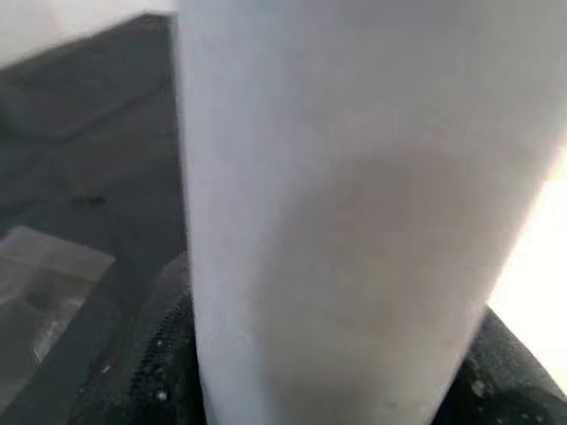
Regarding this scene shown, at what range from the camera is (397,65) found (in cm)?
4.4

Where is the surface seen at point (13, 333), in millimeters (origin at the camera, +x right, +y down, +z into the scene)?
(-118, 53, 180)

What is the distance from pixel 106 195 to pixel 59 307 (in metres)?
0.089

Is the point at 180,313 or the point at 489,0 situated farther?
the point at 180,313

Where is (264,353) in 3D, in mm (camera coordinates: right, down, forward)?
(-2, 18, 54)

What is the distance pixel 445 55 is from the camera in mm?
44

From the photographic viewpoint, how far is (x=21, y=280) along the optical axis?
20.2 centimetres

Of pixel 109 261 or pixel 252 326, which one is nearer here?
pixel 252 326

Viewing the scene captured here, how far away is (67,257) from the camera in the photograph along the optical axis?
0.217 meters

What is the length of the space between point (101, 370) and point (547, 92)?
66 mm

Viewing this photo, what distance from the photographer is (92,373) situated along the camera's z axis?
60mm

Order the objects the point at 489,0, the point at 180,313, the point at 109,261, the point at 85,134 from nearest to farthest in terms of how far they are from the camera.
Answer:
the point at 489,0 < the point at 180,313 < the point at 109,261 < the point at 85,134

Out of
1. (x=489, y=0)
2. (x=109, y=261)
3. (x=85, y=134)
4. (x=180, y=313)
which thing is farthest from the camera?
(x=85, y=134)

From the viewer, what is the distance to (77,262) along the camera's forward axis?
0.706 feet

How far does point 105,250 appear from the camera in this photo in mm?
224

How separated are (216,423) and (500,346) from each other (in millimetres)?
43

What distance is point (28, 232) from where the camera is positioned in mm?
228

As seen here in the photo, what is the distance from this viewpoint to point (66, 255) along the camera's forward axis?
0.713ft

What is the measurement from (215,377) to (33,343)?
0.510 ft

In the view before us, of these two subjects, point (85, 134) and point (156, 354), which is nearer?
point (156, 354)

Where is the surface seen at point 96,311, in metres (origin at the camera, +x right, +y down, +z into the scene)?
(-0.086, 0.045, 0.193)
